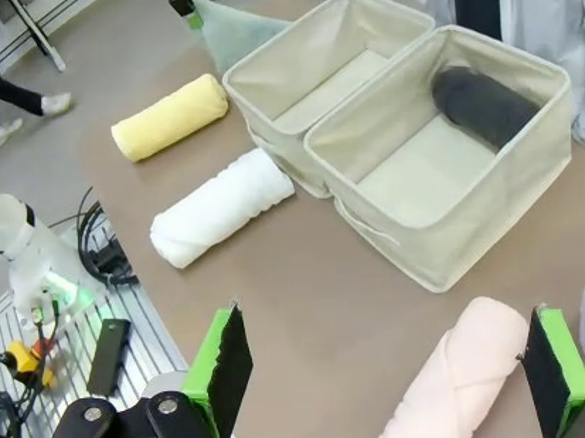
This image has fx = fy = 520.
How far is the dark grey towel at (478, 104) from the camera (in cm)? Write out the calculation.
True span ≈ 8.3 cm
Opposite edges: (464, 129), (495, 79)
Span in pixels = sqrt((495 - 464)^2 + (129 - 79)^2) = 59 px
Depth = focal length * true span / span in pixels = 520 * 8.3 / 59 = 73.2 cm
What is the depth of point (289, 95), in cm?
86.6
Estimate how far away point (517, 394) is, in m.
0.510
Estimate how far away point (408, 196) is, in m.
0.708
